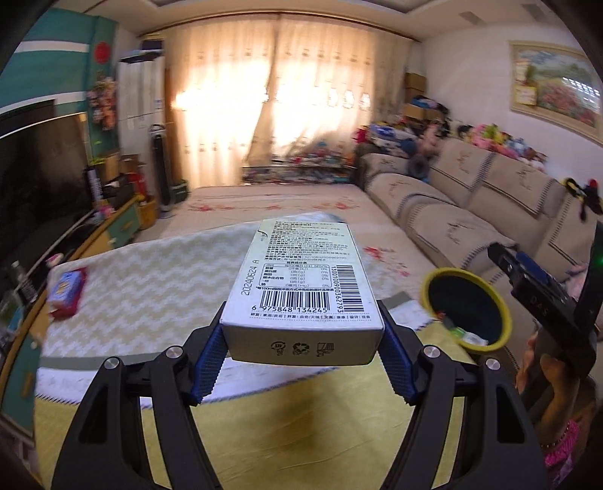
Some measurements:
Operator: Give me the depth of the yellow-rimmed trash bin at column 466, row 305. (Unit: meters)
Robot: 0.45 m
Operator: Distance of the pale green carton at column 302, row 279 from the lens (meters)?
Robot: 0.12 m
Operator: Does the spot at pixel column 484, row 165 appear deeper in the image than the spot at pixel column 203, row 155?
Robot: No
Operator: Looking at this photo, what's the depth of the spot at pixel column 288, row 153 (meters)?
Robot: 2.68 m
Operator: Say how far the spot at pixel column 248, row 200 is from the yellow-rimmed trash bin at column 466, row 305. (Unit: meters)
Robot: 1.90 m
Operator: Work out whether the spot at pixel column 157, row 278 or the spot at pixel column 248, row 200 is the more distant one.
Robot: The spot at pixel column 248, row 200
